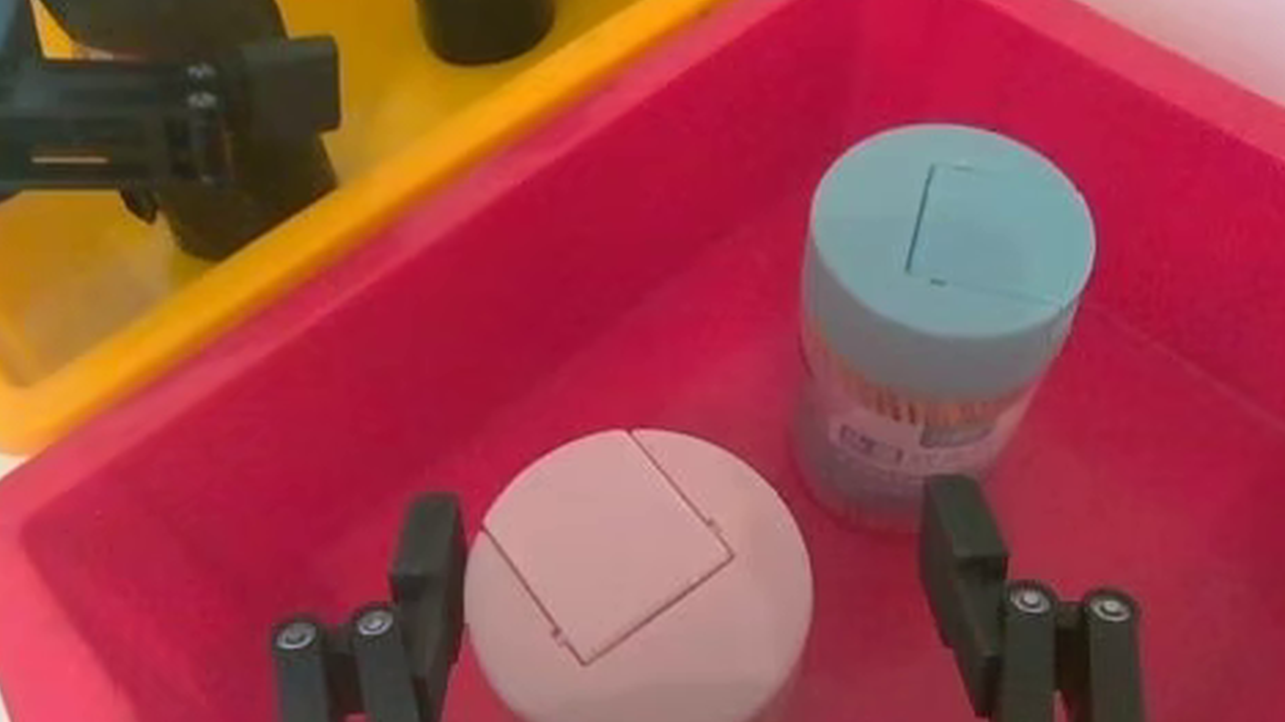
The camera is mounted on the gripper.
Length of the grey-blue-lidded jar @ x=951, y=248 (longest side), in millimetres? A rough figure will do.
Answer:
68
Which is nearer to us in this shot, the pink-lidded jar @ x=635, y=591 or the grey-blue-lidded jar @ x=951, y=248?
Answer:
pink-lidded jar
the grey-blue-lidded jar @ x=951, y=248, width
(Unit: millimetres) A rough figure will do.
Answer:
45
